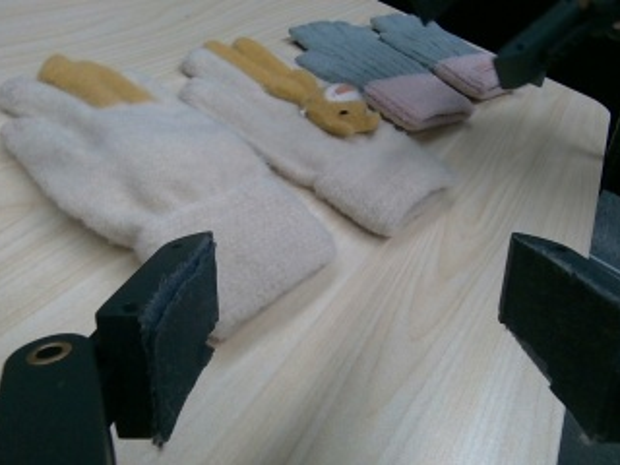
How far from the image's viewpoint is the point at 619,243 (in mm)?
1359

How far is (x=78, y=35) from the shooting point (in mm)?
294

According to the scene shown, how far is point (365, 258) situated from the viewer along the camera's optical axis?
0.678ft

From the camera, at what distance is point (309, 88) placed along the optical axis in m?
0.279

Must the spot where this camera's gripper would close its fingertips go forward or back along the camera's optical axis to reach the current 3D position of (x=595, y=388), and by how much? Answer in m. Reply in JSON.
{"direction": "back", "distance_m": 0.043}

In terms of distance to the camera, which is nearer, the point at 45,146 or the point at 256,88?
the point at 45,146

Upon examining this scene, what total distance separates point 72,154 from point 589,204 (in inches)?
12.41

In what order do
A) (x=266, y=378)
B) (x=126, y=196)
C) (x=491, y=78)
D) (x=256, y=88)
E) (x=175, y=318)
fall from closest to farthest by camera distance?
(x=175, y=318) → (x=266, y=378) → (x=126, y=196) → (x=256, y=88) → (x=491, y=78)

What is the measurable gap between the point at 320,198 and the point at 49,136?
0.134 meters

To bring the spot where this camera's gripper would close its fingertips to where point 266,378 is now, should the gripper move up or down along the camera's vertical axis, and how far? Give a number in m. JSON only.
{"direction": "down", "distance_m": 0.046}

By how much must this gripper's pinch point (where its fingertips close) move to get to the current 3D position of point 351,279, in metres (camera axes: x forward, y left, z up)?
(0.083, -0.006, -0.015)

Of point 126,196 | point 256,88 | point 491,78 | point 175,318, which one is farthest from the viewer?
point 491,78

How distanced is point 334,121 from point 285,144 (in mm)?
32

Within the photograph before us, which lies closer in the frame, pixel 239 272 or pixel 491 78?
pixel 239 272

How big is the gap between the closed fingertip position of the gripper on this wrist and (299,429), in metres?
0.071

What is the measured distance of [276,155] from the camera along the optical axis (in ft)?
0.786

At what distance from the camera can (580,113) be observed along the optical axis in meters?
0.392

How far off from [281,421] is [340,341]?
4.0 cm

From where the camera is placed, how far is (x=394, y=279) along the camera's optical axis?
7.92 inches

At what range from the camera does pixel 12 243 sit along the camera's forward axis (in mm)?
173

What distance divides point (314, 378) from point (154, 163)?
0.367ft

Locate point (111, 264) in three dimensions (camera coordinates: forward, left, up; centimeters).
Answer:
(17.6, 8.2, -1.3)

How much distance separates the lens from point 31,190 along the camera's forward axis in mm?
193

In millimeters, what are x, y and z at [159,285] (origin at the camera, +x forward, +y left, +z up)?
(74, 26, -9)

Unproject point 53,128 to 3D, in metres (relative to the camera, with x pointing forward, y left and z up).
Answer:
(0.208, 0.125, 0.051)

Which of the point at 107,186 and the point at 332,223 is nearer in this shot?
the point at 107,186

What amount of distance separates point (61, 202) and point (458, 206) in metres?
0.207
